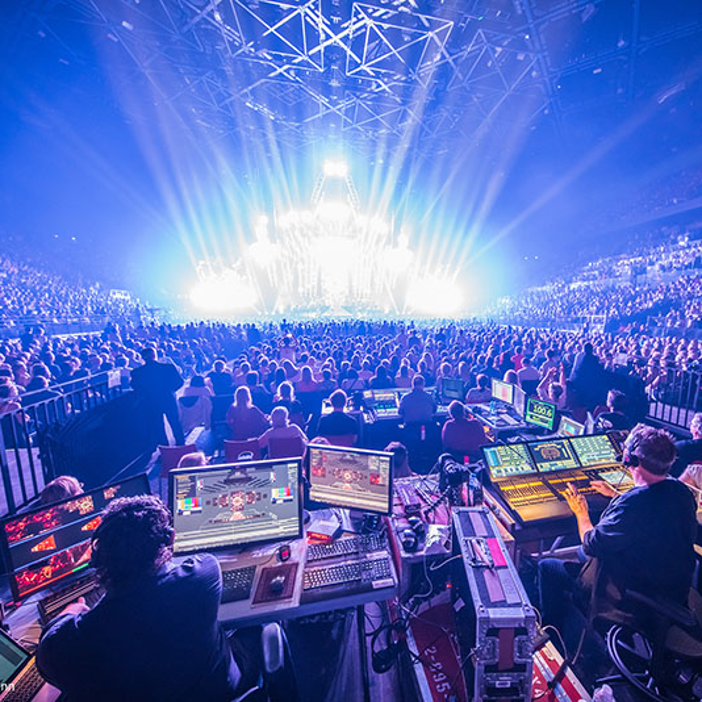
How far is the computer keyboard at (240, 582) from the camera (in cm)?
280.1
